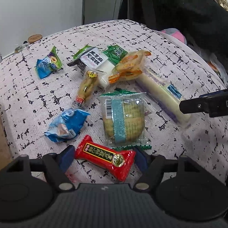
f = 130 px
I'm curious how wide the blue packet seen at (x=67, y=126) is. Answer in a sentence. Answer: The width across the blue packet seen at (x=67, y=126) works out to 3.4 cm.
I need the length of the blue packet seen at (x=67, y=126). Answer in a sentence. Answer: The physical length of the blue packet seen at (x=67, y=126) comes to roughly 4.9 cm.
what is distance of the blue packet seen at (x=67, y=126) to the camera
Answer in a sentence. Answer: Looking through the camera, the blue packet seen at (x=67, y=126) is about 14.5 cm away.
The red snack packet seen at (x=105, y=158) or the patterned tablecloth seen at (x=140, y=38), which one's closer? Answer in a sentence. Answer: Checking the patterned tablecloth seen at (x=140, y=38) against the red snack packet seen at (x=105, y=158), the one with less depth is the red snack packet.
